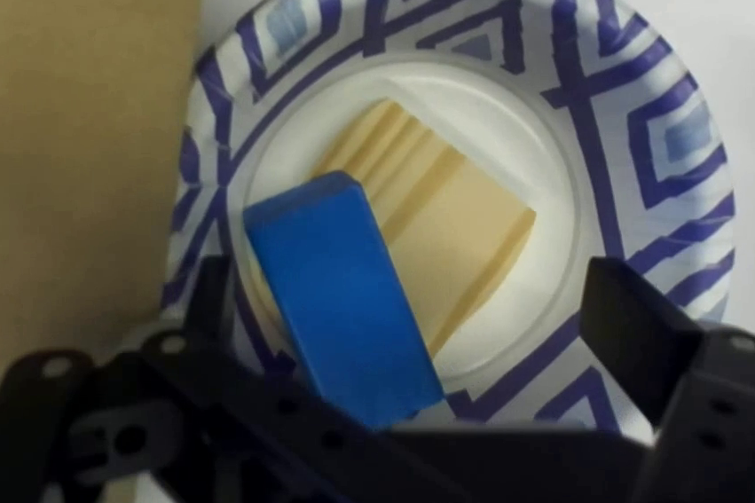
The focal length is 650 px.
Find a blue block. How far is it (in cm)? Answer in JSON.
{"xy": [342, 292], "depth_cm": 16.5}
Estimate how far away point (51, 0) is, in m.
0.118
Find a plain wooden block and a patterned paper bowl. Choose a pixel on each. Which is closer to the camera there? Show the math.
Plain wooden block: at (460, 208), depth: about 19.4 cm
Patterned paper bowl: at (673, 129), depth: about 16.2 cm
Comparison: 16.2 < 19.4
Closer to the camera: patterned paper bowl
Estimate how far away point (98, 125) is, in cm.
12.6
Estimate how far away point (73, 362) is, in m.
0.108
